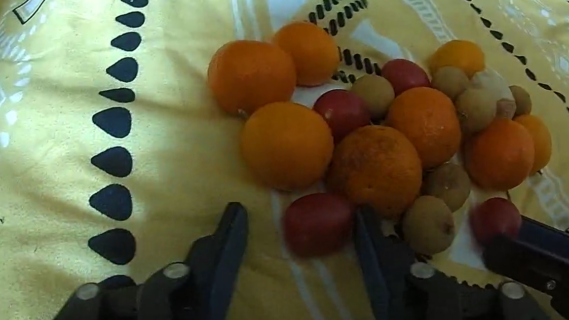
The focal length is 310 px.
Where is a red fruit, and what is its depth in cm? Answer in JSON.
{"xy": [317, 222], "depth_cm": 11.0}
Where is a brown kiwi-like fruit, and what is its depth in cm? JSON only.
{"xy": [449, 183], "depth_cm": 13.5}
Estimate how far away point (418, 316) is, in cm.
6.3
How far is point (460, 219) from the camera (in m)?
0.137
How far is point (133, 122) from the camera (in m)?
0.123
